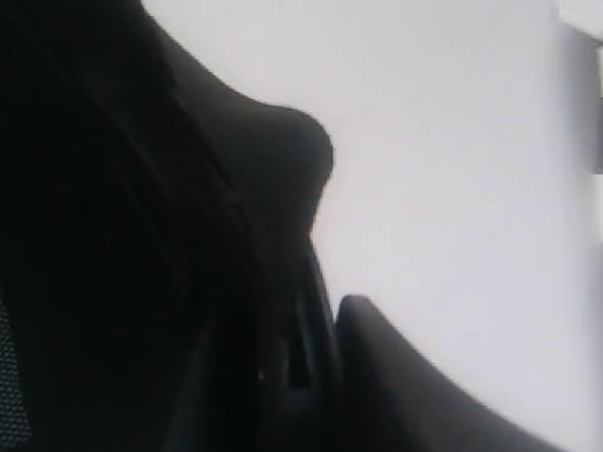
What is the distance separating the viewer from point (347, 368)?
0.104 meters

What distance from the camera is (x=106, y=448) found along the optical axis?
0.063 meters

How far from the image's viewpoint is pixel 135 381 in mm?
83

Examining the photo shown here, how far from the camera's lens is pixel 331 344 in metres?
0.115

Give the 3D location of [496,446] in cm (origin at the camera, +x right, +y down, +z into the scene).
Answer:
(2.1, 2.4, 6.7)

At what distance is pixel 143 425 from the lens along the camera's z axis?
69 millimetres

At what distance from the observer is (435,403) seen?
78 mm

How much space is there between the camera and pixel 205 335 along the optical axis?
95mm

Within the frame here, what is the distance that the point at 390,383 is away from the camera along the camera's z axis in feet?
0.274

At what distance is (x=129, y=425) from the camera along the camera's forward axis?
6.9 centimetres

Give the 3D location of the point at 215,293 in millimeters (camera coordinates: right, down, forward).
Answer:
(-16, 13, 112)

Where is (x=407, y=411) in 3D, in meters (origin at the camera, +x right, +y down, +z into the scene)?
(0.013, 0.023, 0.076)
